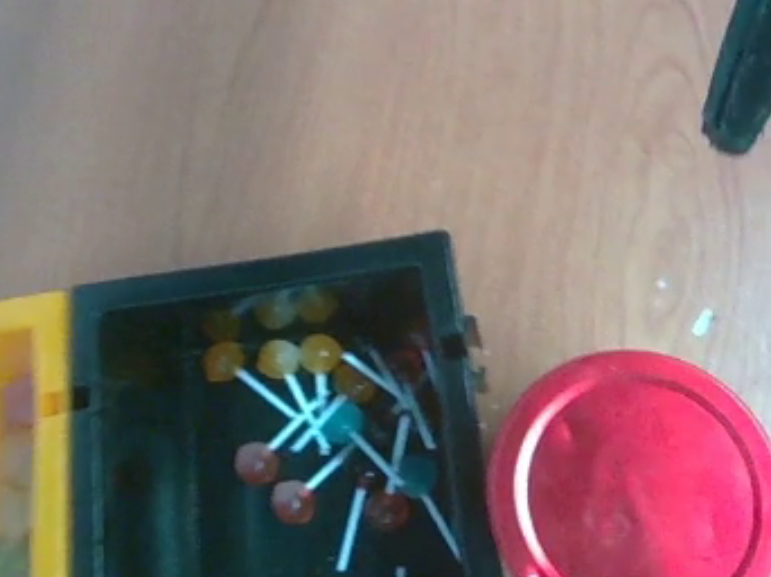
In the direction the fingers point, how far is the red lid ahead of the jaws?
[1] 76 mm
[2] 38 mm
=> [1]
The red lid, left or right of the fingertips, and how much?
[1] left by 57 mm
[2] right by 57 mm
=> [2]
